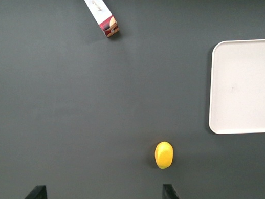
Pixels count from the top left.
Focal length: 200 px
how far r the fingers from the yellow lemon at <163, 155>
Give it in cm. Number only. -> 43.3
